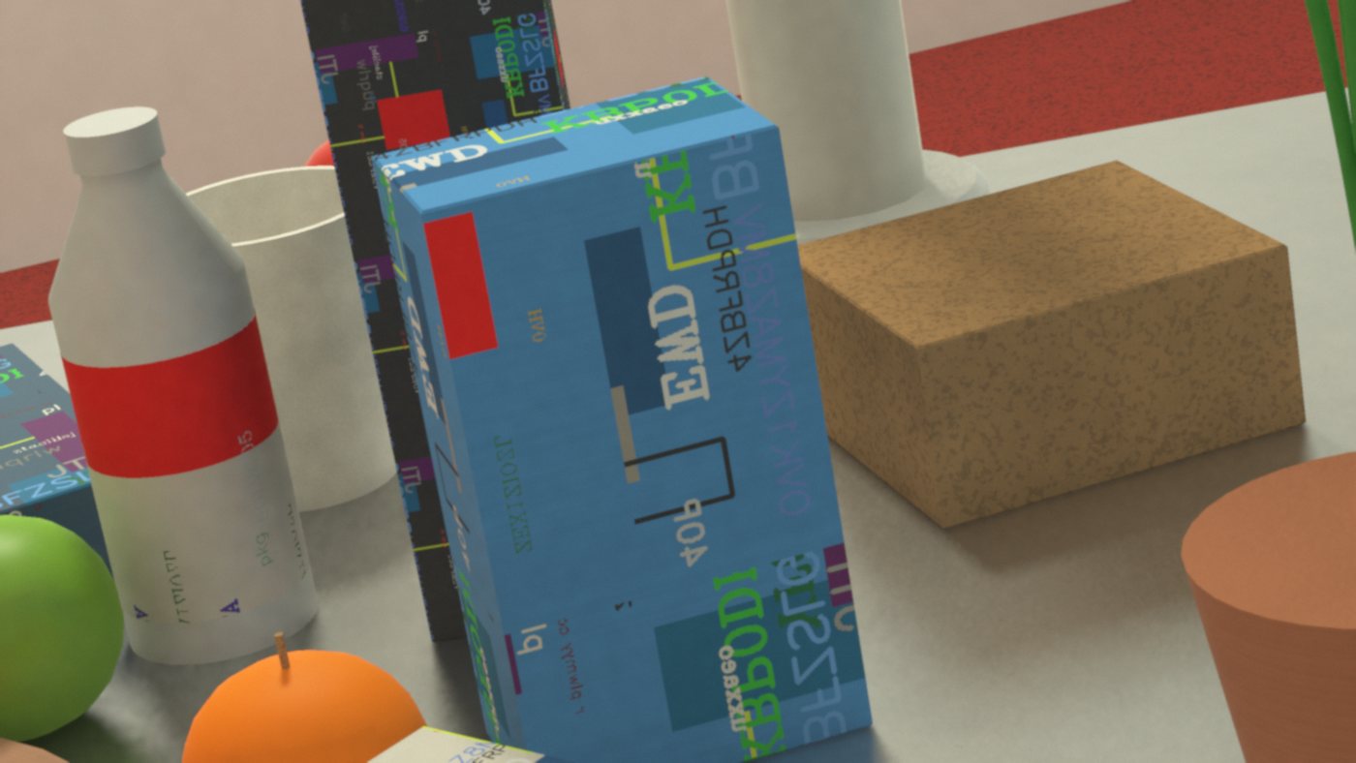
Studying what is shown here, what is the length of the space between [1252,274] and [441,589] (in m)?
0.287

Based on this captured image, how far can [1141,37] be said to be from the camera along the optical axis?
4710 millimetres

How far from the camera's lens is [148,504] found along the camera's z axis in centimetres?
110.3

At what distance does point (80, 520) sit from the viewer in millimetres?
1185

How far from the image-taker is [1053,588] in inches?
42.14

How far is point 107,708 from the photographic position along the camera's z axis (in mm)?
1101

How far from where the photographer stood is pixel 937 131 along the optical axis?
14.609 feet

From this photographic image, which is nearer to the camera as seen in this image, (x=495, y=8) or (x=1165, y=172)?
(x=495, y=8)

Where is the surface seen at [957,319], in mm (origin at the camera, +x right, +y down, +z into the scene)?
(91, -20, 1122)

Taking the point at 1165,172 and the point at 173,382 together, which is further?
the point at 1165,172

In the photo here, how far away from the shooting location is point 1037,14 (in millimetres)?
4860

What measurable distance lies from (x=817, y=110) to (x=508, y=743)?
15.61 inches

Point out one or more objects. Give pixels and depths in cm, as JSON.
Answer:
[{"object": "bottle", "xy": [174, 408], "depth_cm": 109.1}]

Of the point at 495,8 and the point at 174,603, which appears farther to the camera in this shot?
the point at 174,603

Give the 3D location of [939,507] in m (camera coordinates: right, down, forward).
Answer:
(0.086, 0.041, 1.123)

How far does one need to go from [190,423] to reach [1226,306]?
34.2 cm

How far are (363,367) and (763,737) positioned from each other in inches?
11.41

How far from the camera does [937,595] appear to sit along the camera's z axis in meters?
1.079
